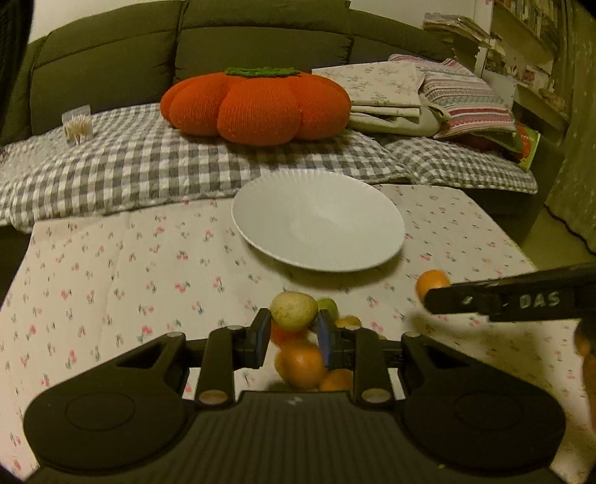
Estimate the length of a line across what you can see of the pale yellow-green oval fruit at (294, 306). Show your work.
True span ≈ 2.2 cm
Edges: (288, 330), (298, 292)
Span in the image = √((298 − 288)² + (330 − 292)²) = 39 px
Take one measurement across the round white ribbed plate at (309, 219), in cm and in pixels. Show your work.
True span ≈ 20.9 cm
Edges: (232, 206), (404, 234)
Span in the image = √((404 − 232)² + (234 − 206)²) = 174 px
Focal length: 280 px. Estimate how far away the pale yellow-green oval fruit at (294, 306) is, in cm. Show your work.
Depth = focal length × true span ÷ span in the image = 280 × 2.2 ÷ 39 = 15.8 cm
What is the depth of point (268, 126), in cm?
37.5
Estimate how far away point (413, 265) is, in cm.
32.9
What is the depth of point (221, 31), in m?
0.66
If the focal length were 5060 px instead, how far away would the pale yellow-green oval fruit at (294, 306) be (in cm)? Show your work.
Depth = focal length × true span ÷ span in the image = 5060 × 2.2 ÷ 39 = 285.4 cm
